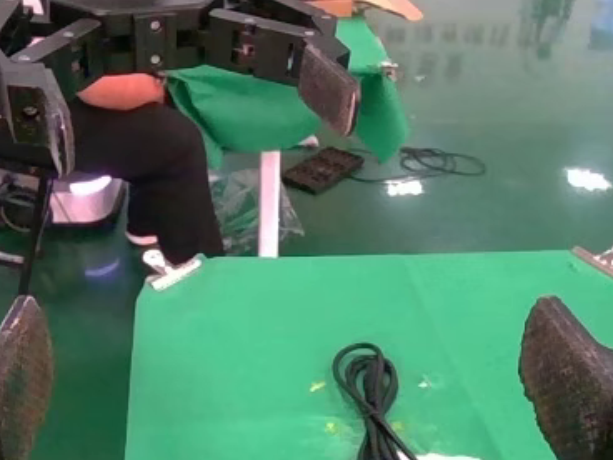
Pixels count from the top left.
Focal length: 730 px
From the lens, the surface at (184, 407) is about 0.694 meters away.
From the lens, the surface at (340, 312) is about 0.847 meters away.
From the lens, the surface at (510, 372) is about 0.768 meters away.
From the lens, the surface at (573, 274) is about 0.941 meters away.
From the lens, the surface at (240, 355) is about 0.769 meters away.
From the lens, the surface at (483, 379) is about 0.756 meters away.
